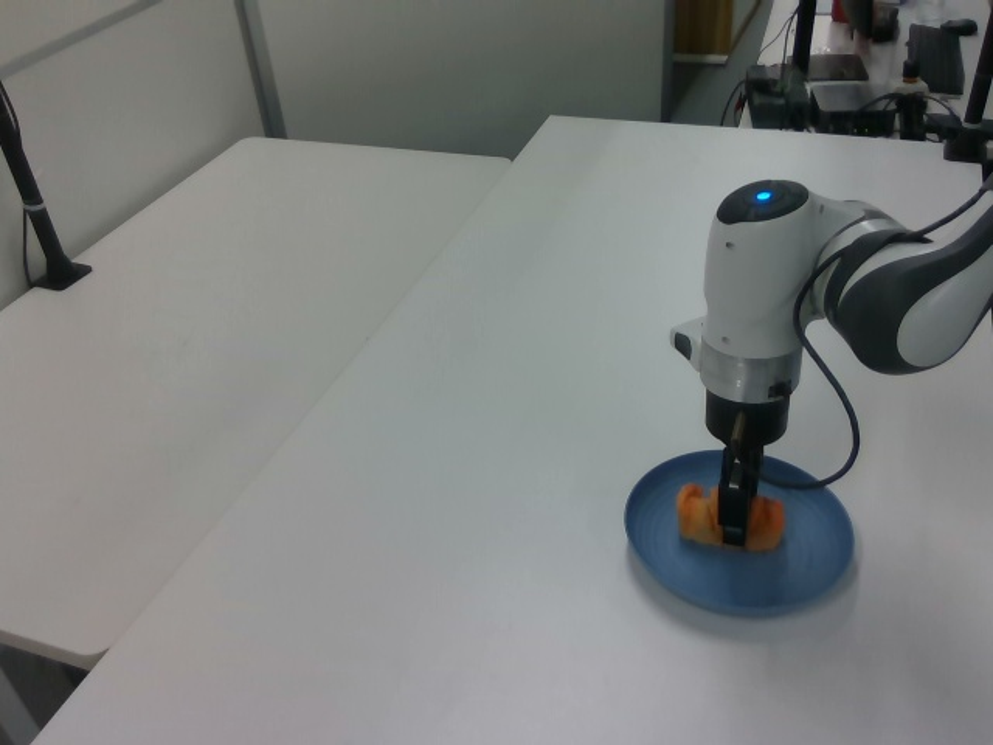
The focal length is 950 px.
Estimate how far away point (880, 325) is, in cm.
71.3
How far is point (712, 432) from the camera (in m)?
0.876
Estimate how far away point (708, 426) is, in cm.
88.2
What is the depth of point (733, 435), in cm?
85.8
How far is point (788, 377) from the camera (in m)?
0.819
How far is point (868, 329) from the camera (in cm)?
72.0
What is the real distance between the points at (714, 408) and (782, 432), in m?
0.067
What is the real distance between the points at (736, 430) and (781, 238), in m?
0.194
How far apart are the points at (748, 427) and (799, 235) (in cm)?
18.8
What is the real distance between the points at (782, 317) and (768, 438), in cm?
13.1
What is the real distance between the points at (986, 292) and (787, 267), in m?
0.144
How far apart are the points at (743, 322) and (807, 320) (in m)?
0.071
